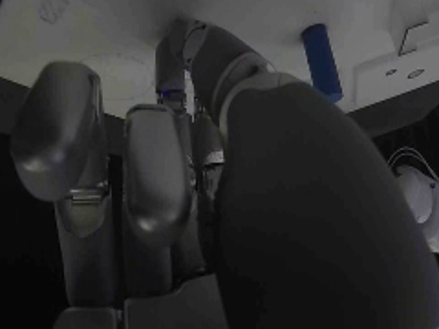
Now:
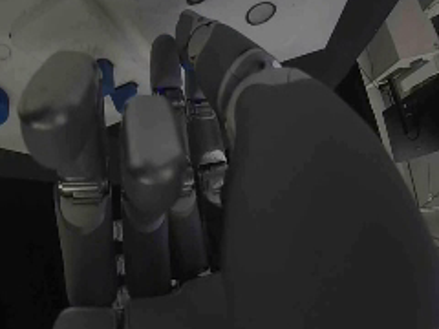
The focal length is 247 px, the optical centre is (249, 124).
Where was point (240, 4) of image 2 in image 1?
[408, 71]
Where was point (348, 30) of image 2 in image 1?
out of view
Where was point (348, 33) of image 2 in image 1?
out of view
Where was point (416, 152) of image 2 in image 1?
out of view
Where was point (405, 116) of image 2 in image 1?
out of view
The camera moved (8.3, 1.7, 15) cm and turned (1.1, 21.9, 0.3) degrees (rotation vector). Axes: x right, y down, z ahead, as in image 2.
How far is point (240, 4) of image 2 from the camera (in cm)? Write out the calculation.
Same point in image 1: (408, 71)
Lens distortion: too large to triangulate
Depth by eye ≈ 15.0 cm
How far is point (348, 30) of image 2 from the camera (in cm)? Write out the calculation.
Same point in image 1: out of view, so can't triangulate
Depth by eye ≈ 25.3 cm
